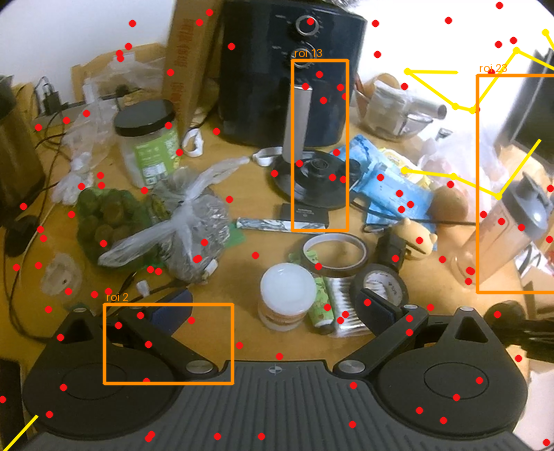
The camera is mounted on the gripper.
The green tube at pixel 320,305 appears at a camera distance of 21.8cm.
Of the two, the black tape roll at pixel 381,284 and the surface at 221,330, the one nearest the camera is the surface at 221,330.
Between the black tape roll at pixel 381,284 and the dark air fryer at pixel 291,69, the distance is 28.8cm.
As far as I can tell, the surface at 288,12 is 22.4cm from the camera.
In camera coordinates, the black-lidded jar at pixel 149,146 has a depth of 27.0cm.
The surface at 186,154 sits 36.1cm from the camera.
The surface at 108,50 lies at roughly 35.8cm from the camera.
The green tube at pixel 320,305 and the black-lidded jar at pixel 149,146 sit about 26.2cm from each other.
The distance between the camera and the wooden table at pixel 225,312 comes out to 21.6cm.
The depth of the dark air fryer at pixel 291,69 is 29.2cm.
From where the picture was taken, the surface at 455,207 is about 30.7cm away.
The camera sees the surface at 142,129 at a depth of 25.2cm.
